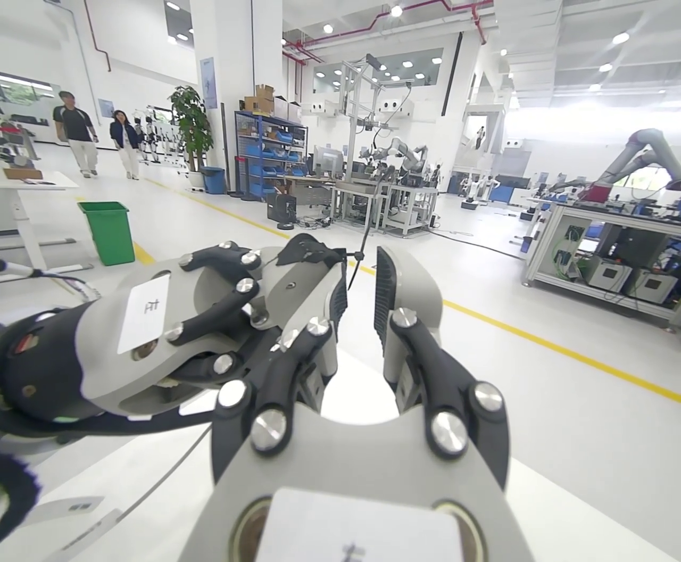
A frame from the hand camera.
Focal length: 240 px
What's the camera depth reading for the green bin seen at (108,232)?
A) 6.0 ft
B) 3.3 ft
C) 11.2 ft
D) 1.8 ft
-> A) 6.0 ft
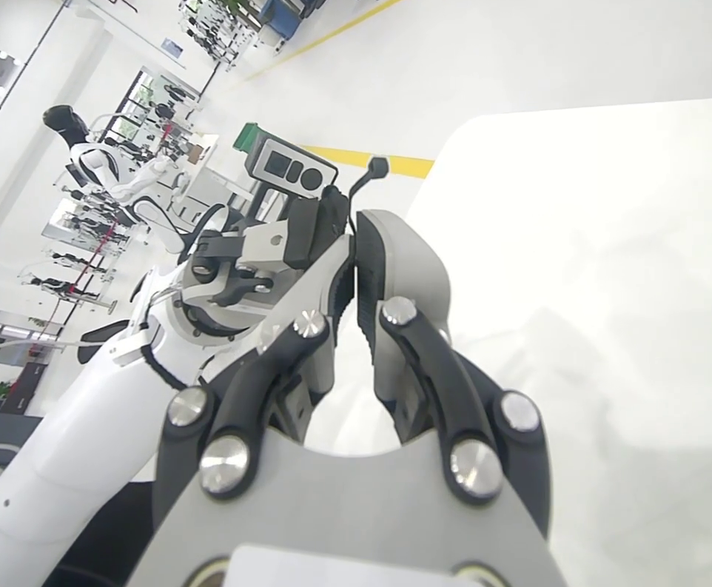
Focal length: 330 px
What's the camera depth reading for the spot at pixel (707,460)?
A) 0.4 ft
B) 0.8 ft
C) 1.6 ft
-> B) 0.8 ft
